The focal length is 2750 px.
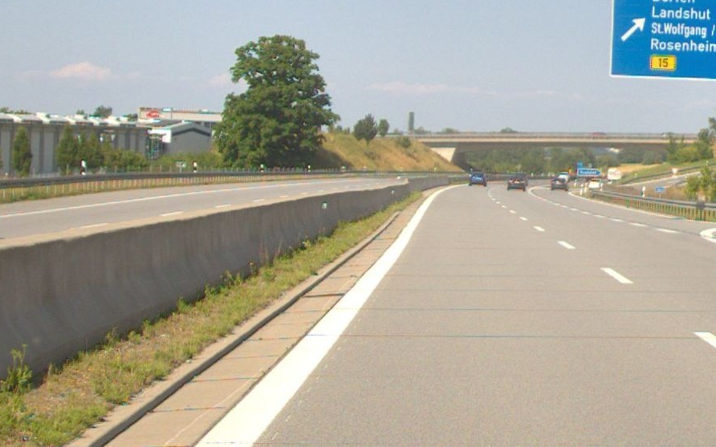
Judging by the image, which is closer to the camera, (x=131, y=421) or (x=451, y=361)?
(x=131, y=421)

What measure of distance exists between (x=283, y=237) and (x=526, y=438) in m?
24.8

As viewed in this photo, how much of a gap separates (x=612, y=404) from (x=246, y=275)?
14822 mm

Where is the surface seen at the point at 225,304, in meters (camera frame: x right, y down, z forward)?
(-1.34, 0.82, 28.15)

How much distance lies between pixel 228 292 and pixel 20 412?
14.2 metres

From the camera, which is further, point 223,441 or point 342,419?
point 342,419

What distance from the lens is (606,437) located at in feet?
51.1

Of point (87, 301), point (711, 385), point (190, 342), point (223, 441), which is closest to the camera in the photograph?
point (223, 441)

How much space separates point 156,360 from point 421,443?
5.62 metres

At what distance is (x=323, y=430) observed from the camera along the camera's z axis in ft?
52.6

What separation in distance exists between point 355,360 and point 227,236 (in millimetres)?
10522

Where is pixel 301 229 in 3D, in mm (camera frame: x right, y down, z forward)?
(-907, 97, 44258)

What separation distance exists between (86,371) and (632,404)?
12.7 ft

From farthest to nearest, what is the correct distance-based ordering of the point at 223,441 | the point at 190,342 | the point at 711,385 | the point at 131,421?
the point at 190,342
the point at 711,385
the point at 131,421
the point at 223,441

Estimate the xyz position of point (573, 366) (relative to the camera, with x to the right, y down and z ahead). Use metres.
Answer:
(1.66, 1.10, 21.16)

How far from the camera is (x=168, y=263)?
86.4 ft

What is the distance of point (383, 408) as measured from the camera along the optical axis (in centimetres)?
1748

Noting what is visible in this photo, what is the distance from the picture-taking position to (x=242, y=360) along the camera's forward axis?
73.0 feet

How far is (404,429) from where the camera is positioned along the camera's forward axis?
1613cm

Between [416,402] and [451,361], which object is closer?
[416,402]

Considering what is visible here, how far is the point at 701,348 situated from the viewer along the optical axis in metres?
23.5

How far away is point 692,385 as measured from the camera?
63.3 ft

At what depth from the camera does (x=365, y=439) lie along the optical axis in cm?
1547
